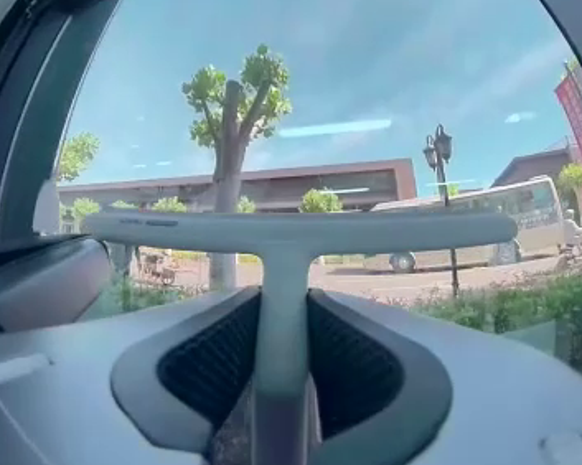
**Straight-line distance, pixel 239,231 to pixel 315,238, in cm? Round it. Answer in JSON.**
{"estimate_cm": 4}

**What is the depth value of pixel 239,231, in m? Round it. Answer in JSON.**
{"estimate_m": 0.12}

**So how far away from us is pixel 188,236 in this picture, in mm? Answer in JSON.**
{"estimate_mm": 120}

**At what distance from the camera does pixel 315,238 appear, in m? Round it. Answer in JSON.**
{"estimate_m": 0.11}

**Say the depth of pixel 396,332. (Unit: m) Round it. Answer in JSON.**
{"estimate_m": 0.08}

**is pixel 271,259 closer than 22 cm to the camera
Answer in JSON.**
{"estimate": true}

